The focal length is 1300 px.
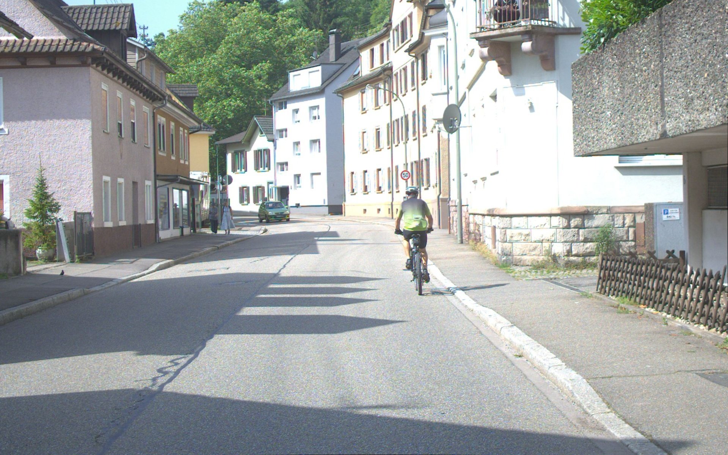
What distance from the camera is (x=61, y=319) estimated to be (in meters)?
19.5

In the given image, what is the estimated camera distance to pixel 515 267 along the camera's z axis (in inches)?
1057

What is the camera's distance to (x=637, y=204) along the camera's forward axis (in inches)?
1020

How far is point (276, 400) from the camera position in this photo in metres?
10.2

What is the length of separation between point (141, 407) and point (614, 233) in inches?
681

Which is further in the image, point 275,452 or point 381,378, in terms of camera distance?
point 381,378

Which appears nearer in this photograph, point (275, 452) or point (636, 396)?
point (275, 452)

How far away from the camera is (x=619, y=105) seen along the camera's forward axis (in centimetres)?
1589

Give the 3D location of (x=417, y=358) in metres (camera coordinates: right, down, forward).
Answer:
(0.55, 1.32, 12.73)

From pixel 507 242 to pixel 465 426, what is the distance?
20.3 m

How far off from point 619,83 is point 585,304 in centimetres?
313

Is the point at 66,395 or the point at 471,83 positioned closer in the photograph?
the point at 66,395

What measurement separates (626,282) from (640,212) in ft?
29.4

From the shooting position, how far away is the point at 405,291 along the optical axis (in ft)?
72.0

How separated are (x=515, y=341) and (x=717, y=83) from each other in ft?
12.6

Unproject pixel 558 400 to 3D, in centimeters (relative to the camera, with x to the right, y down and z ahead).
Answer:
(152, 136, 1001)

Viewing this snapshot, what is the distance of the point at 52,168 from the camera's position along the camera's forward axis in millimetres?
35623

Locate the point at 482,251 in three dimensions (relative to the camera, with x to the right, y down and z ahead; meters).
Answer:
(3.06, 0.73, 32.93)

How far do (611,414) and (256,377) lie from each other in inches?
135

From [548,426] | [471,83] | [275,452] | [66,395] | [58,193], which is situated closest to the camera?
[275,452]

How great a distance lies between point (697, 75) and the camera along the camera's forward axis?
12.3 meters

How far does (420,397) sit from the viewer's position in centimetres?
1015

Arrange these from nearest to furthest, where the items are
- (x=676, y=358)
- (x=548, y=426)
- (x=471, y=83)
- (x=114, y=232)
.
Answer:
(x=548, y=426) → (x=676, y=358) → (x=114, y=232) → (x=471, y=83)
